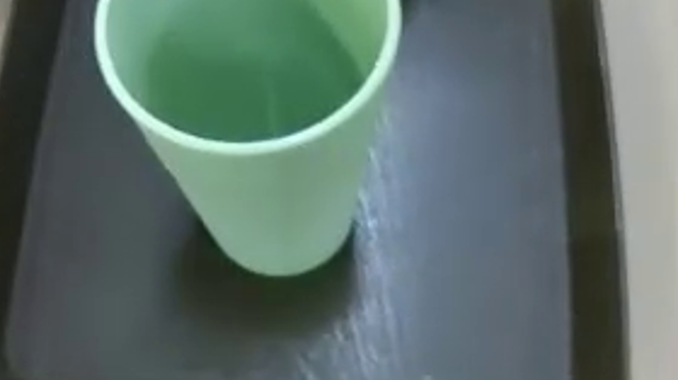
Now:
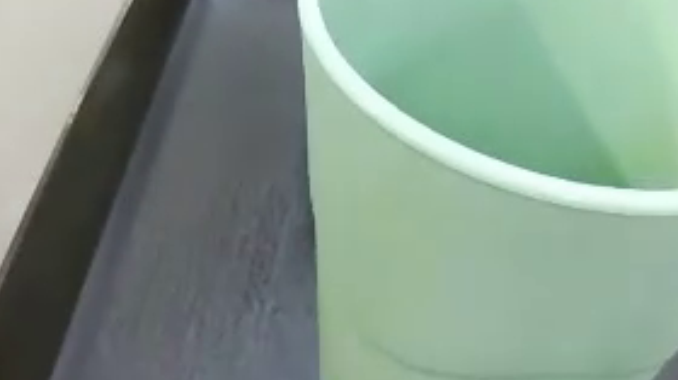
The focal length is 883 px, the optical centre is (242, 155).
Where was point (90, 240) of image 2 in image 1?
[48, 45]
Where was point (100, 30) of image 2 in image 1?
out of view
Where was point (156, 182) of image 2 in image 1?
out of view
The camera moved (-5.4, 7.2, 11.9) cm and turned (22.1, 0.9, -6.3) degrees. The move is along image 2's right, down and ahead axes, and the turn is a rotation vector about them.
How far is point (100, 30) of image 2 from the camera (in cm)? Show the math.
Same point in image 1: out of view, so can't triangulate
Estimated depth: about 40.7 cm
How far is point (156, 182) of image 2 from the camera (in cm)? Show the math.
Same point in image 1: out of view, so can't triangulate
Estimated depth: about 33.0 cm
